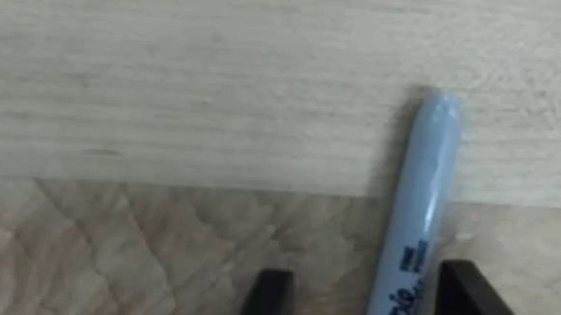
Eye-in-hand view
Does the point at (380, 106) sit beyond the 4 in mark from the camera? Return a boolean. True
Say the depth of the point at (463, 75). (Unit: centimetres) 17.0
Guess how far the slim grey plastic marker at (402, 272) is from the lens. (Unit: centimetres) 16.5
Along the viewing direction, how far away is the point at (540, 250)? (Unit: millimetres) 184
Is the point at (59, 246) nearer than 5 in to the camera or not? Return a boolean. False
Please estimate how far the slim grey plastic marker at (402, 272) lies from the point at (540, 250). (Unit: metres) 0.041
